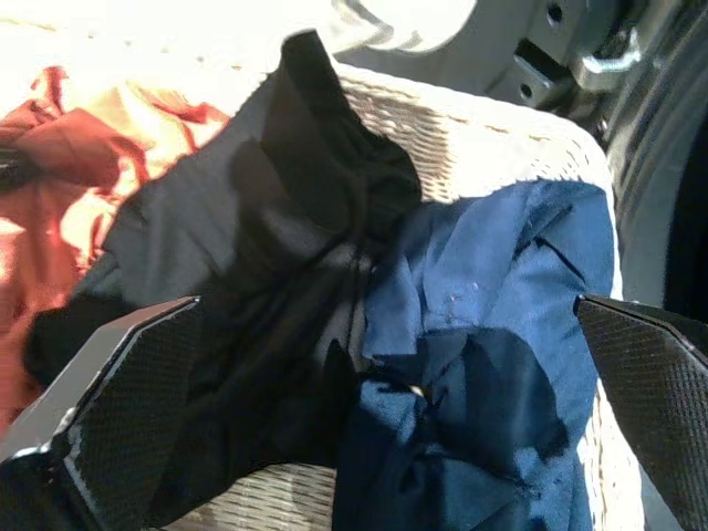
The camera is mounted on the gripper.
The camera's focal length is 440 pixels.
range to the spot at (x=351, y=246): 9.6 inches
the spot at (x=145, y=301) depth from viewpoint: 9.0 inches
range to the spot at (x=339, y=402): 9.1 inches
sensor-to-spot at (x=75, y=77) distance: 11.5 inches
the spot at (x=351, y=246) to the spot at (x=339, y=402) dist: 3.3 inches
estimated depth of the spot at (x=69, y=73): 11.5 inches
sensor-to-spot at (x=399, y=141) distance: 10.5 inches
